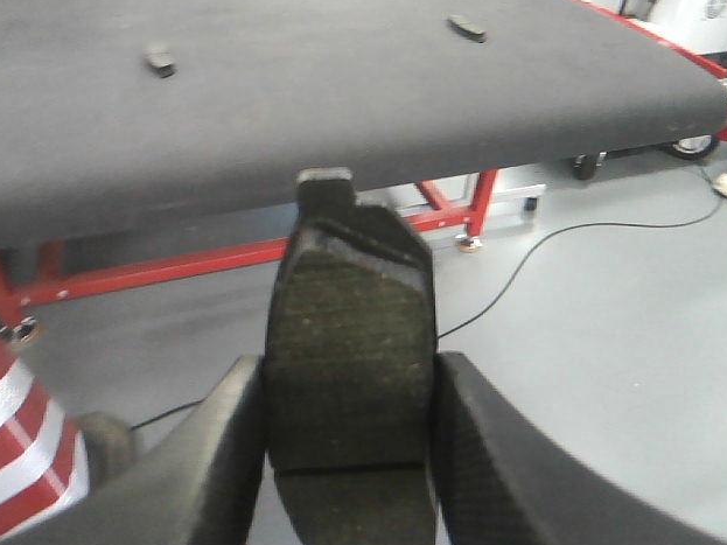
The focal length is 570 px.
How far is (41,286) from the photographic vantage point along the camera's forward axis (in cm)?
153.4

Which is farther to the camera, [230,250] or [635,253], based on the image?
[635,253]

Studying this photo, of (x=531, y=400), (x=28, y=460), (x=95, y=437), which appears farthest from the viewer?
(x=531, y=400)

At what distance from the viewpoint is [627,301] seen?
1833 mm

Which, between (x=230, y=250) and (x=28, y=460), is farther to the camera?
(x=230, y=250)

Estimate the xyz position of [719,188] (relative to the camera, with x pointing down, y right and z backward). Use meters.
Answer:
(-0.347, 1.459, -2.399)

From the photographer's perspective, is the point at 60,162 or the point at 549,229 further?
the point at 549,229

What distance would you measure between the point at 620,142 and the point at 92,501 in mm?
857

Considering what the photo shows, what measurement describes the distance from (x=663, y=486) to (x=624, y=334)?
479 mm

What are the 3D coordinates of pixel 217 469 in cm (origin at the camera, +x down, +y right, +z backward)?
(2.8, -2.1, -8.3)

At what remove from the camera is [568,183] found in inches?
92.04

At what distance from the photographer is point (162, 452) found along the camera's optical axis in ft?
0.28

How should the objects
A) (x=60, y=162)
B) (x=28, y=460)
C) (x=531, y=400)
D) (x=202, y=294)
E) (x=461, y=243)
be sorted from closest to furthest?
(x=60, y=162) → (x=28, y=460) → (x=531, y=400) → (x=202, y=294) → (x=461, y=243)

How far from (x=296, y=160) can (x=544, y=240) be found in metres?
1.54

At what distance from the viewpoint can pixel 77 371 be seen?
1.50m

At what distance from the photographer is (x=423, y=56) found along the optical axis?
0.88 meters

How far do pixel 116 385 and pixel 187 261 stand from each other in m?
0.40

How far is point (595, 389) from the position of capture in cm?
156.8

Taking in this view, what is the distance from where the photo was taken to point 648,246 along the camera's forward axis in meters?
2.06

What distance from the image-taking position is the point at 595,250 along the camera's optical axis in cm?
202.5

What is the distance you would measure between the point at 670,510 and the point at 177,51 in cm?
133.2

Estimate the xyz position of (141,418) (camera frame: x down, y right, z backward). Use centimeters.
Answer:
(35.3, -53.8, -141.3)

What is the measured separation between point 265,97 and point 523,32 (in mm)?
489
